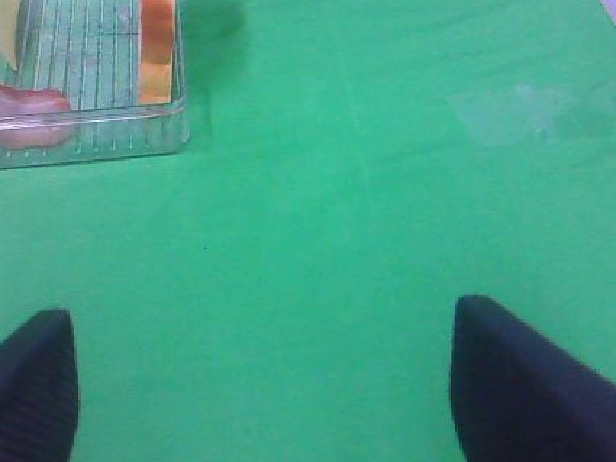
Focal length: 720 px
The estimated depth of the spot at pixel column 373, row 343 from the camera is 0.387 m.
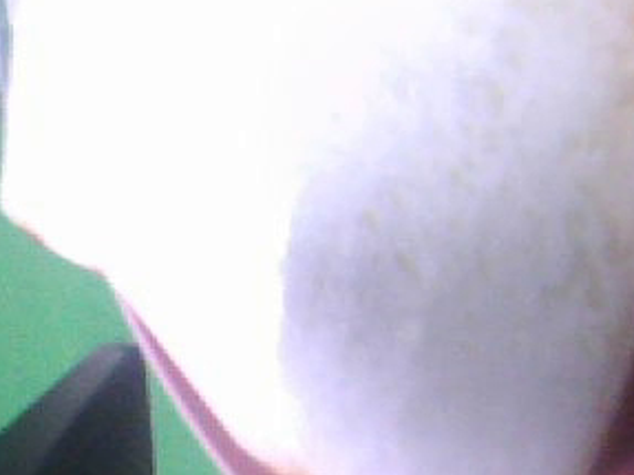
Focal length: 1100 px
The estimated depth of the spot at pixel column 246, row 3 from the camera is 0.123 m.
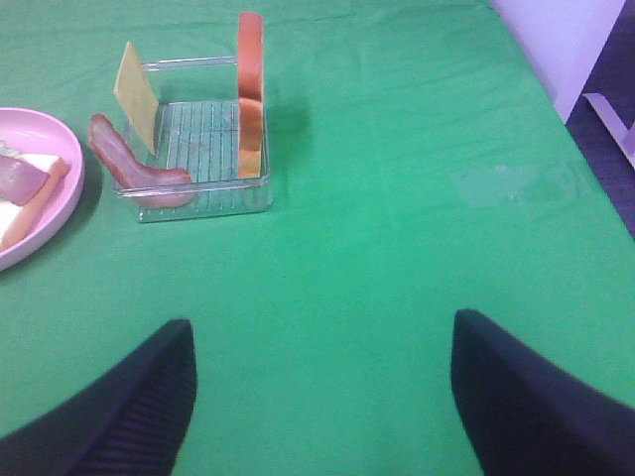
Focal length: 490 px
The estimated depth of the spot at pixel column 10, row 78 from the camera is 0.584 m.
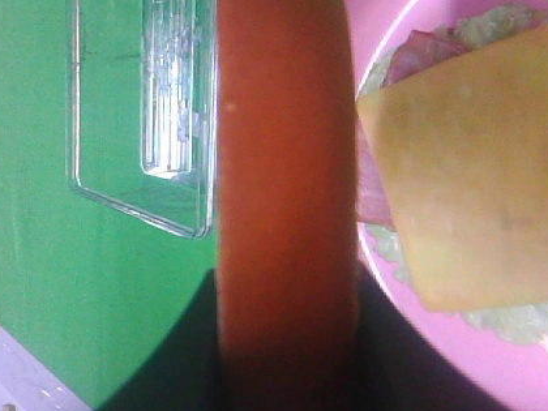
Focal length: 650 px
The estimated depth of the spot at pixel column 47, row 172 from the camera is 0.540 m.
